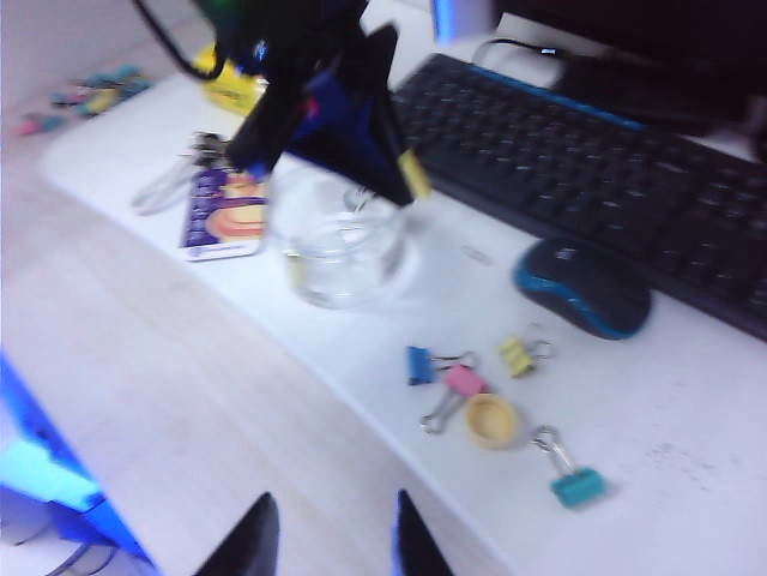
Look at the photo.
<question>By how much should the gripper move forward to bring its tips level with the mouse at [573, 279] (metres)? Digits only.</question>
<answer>0.260</answer>
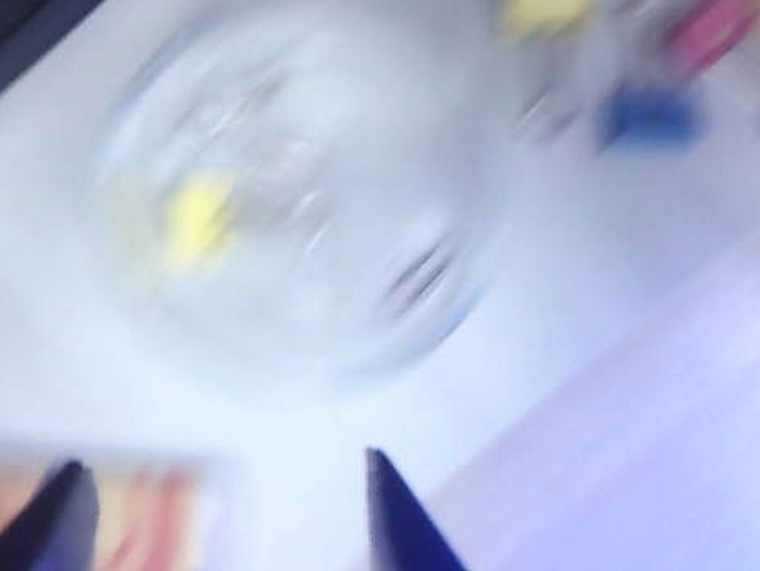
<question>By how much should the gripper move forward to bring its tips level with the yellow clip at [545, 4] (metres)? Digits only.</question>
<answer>0.168</answer>
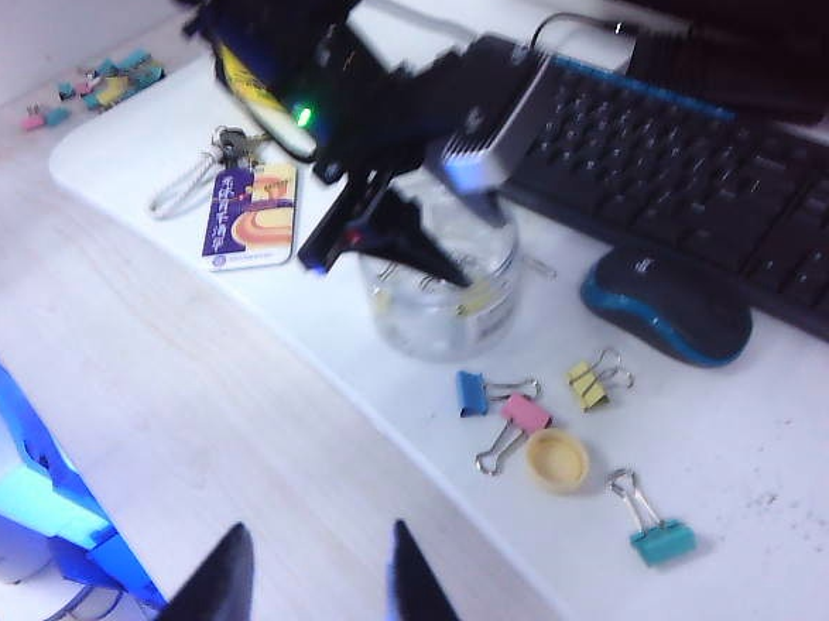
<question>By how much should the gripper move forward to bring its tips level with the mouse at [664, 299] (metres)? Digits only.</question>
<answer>0.251</answer>
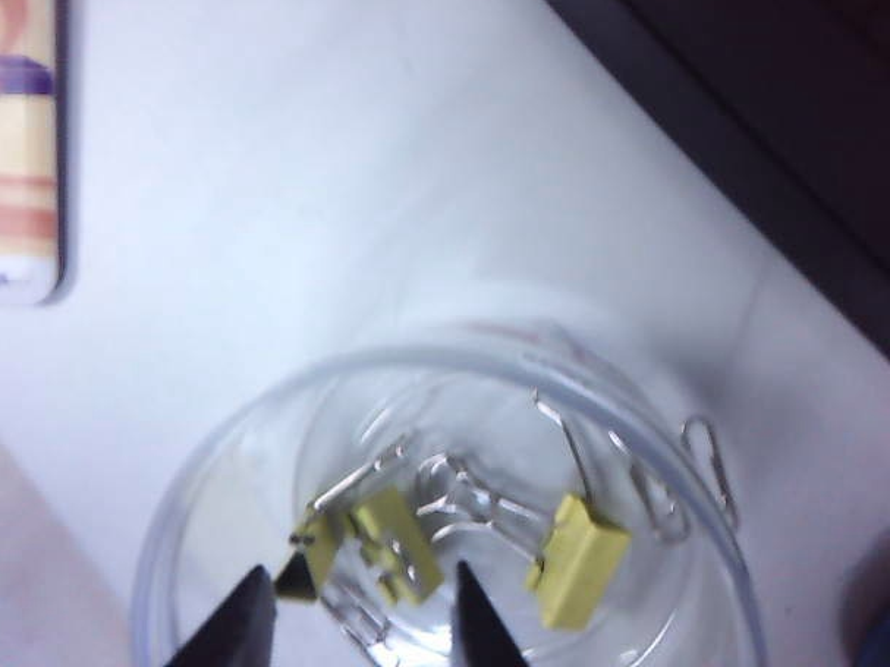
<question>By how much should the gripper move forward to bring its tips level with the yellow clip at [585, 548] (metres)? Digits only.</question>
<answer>0.039</answer>
